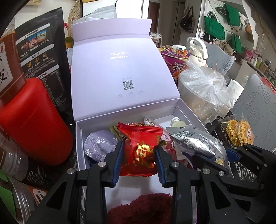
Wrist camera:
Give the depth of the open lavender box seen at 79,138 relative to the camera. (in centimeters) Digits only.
15.5
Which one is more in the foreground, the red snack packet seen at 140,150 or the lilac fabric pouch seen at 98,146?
red snack packet
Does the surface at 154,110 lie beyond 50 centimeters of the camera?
no
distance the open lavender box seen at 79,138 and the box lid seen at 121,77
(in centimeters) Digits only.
13.6
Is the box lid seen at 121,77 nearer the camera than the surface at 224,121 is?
yes
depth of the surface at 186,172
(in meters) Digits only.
0.066
